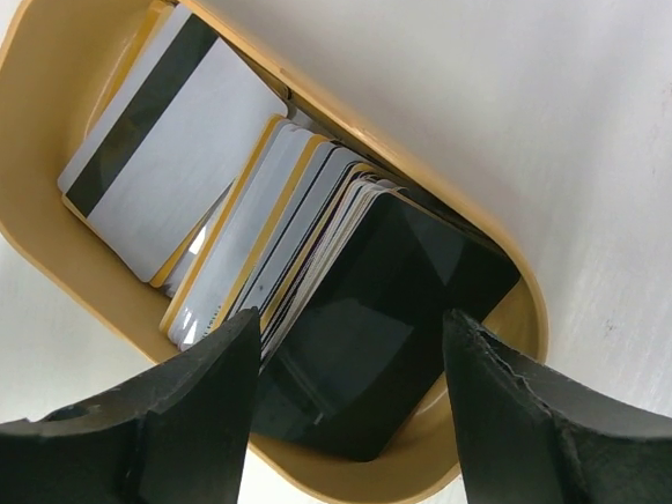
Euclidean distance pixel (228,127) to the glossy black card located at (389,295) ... 0.080 m
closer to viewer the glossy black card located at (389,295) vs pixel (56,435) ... Pixel (56,435)
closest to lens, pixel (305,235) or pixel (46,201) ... Pixel (305,235)
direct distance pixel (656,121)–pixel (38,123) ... 0.206 m
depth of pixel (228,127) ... 0.169 m
